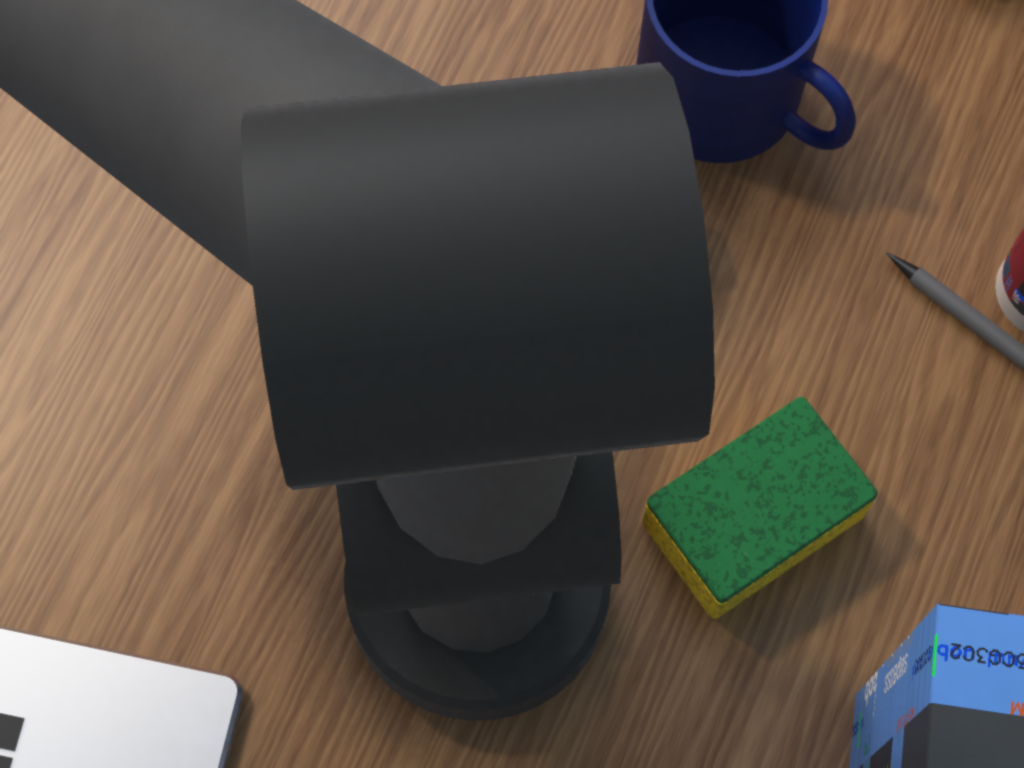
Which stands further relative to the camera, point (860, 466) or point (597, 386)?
point (860, 466)

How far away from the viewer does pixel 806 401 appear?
37.46 inches

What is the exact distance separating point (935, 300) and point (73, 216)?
1.468 ft

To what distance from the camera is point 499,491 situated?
0.598m

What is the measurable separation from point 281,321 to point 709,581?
1.658 ft

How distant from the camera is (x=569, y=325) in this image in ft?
1.485

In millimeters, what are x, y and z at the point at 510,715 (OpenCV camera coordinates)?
(-1, 157, 932)

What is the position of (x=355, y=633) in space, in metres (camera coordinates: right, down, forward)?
(-0.073, 0.117, 0.920)

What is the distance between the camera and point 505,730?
0.936 meters

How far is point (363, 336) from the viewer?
1.477 feet

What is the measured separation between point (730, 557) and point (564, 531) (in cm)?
20.1

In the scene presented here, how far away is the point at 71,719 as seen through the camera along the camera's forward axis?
0.925 metres

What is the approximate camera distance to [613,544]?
0.749 m

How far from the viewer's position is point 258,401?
3.254 feet

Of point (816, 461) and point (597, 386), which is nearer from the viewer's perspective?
point (597, 386)

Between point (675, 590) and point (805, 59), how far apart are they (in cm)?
26.8

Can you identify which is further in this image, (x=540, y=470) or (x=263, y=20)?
(x=540, y=470)
